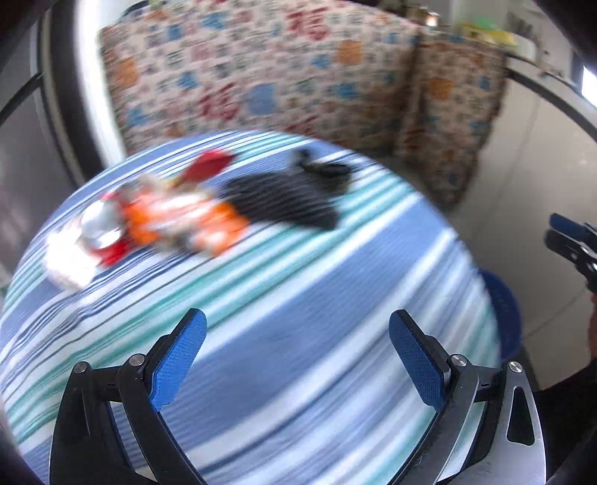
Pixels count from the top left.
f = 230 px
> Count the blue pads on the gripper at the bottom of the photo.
There are two blue pads, one on each finger.
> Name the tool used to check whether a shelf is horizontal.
A spirit level
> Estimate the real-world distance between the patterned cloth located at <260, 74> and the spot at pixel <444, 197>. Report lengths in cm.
70.4 centimetres
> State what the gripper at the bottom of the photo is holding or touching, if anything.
The gripper is open and isn't holding anything.
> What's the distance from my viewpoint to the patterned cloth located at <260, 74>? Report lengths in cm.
47.1 centimetres
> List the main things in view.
There is a table with a striped cover, a pile of colorful crumpled items, a dark bundled item, a patterned fabric-covered seat and a gripper with blue pads.
